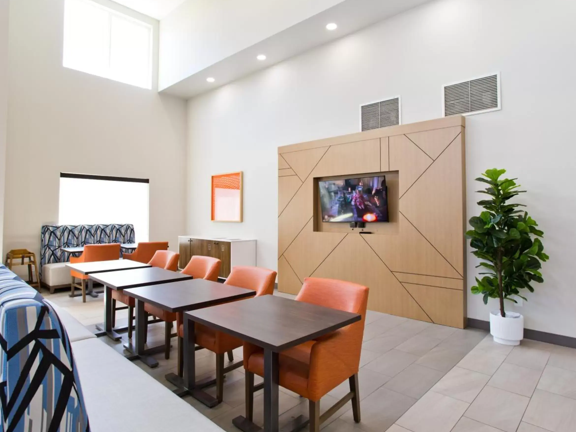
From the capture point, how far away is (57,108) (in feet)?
22.8

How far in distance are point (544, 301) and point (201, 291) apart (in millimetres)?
3701

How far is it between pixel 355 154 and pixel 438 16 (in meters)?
2.12

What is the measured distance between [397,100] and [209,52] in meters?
3.98

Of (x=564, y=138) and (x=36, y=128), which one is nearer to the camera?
(x=564, y=138)

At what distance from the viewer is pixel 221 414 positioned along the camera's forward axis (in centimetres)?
249

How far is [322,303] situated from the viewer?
2.67m

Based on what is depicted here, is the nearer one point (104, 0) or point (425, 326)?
point (425, 326)

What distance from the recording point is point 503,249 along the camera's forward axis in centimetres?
390

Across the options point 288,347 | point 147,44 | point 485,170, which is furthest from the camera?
point 147,44

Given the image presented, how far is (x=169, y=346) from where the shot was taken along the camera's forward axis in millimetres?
3460

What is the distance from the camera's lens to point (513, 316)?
400cm

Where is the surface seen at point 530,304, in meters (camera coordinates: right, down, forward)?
(2.71, 0.99, 4.09)

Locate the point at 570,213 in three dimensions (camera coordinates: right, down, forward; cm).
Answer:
(299, -3, 385)

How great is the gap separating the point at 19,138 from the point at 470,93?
24.7 ft

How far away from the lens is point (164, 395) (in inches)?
69.2

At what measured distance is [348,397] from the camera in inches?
94.0

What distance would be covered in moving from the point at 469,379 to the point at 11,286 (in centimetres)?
330

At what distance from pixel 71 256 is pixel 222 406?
17.9ft

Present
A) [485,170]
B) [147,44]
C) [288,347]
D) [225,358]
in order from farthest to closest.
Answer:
[147,44]
[485,170]
[225,358]
[288,347]

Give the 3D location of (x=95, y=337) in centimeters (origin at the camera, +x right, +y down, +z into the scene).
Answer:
(-137, 86, 255)

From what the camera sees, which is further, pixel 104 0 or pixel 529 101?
pixel 104 0

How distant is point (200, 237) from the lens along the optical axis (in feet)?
24.9
